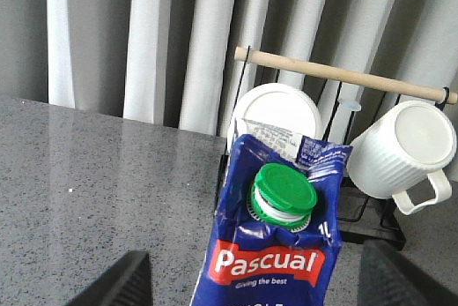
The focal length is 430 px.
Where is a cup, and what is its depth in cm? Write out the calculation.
Pixel: (408, 147)
Edge pixels: (369, 195), (452, 126)
Size in pixels = √((452 - 369)² + (195 - 126)²) = 108 px
Real size ≈ 11.4 cm
Distance = focal length · real size / size in pixels = 430 · 11.4 / 108 = 45.4 cm
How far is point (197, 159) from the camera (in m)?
0.588
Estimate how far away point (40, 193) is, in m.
0.456
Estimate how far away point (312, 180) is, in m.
0.218
